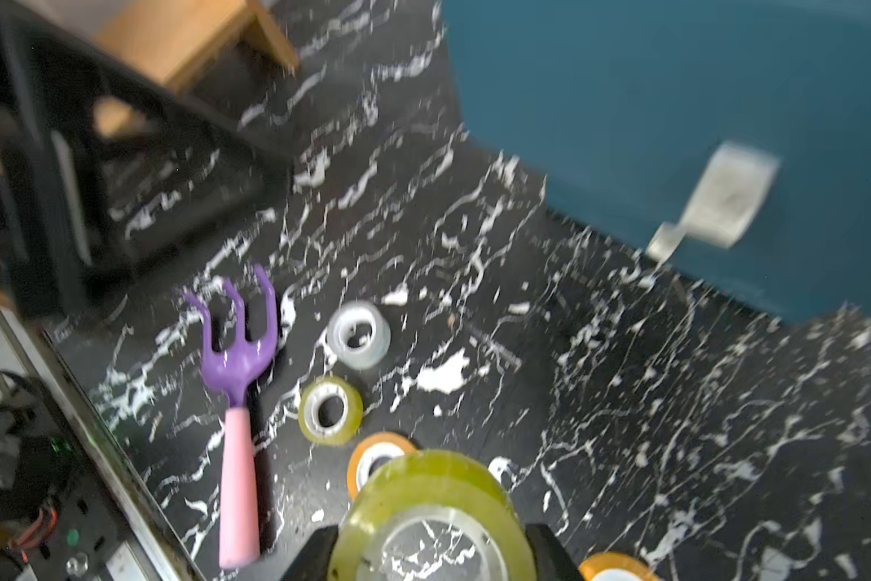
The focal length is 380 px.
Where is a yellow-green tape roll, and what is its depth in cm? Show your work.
Position in the image: (432, 484)
Edge pixels: (331, 557), (532, 557)
Size in pixels = 532 - 331 = 201 px
True size ≈ 4.1 cm
Distance = focal length * true size / size in pixels = 380 * 4.1 / 201 = 7.8 cm
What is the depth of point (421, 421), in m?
0.280
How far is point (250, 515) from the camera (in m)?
0.270
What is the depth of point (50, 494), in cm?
31.4
